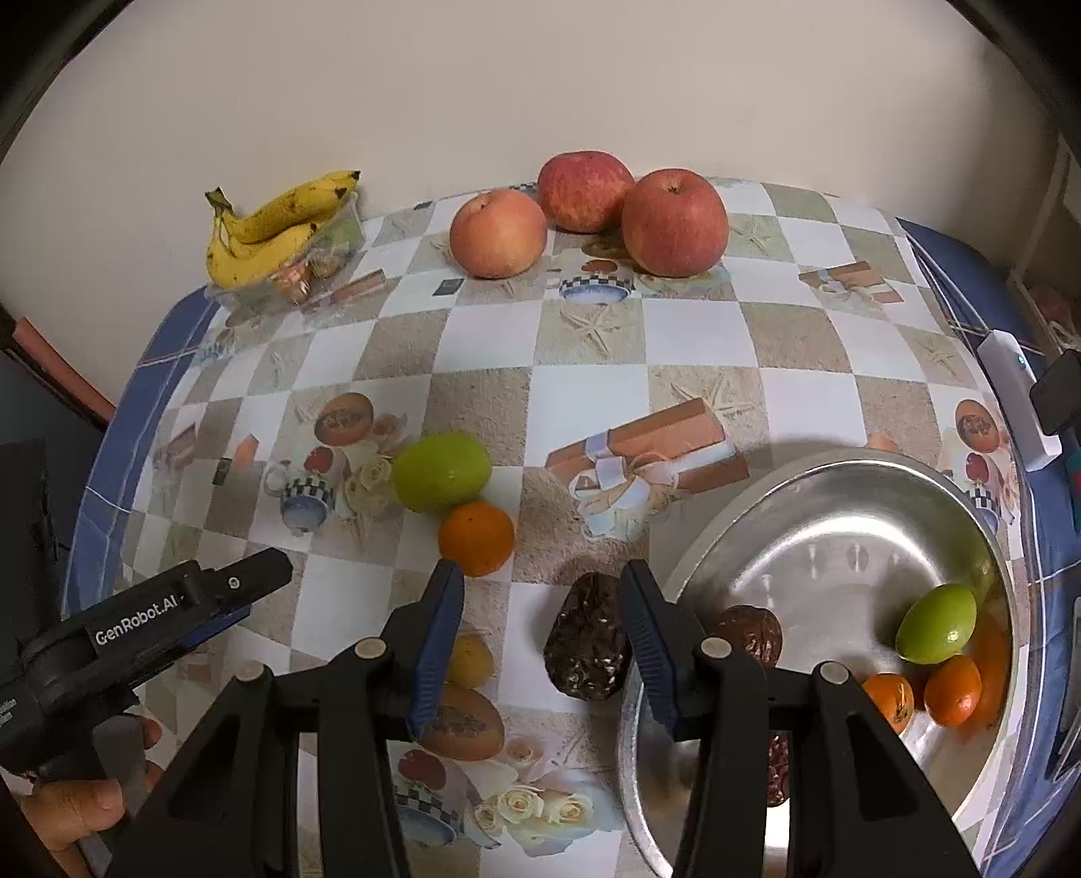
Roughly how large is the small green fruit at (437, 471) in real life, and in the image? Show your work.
Real span ≈ 4.9 cm
Edge pixels: (393, 483), (489, 459)
Span in the image = sqrt((489 - 393)^2 + (483 - 459)^2) = 99 px
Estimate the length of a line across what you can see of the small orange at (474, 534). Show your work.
Real span ≈ 3.4 cm
Edge pixels: (449, 514), (505, 560)
Span in the image = sqrt((505 - 449)^2 + (560 - 514)^2) = 72 px
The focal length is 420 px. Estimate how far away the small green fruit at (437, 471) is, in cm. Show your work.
Distance = focal length * real span / span in the image = 420 * 4.9 / 99 = 20.8 cm
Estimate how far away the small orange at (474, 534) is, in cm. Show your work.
Distance = focal length * real span / span in the image = 420 * 3.4 / 72 = 19.8 cm
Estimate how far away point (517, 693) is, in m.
0.175
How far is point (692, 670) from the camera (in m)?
0.072
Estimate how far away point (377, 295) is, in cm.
31.5
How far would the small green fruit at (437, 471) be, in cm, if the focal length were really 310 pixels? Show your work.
Distance = focal length * real span / span in the image = 310 * 4.9 / 99 = 15.3 cm
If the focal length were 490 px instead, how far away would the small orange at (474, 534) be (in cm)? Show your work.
Distance = focal length * real span / span in the image = 490 * 3.4 / 72 = 23.1 cm
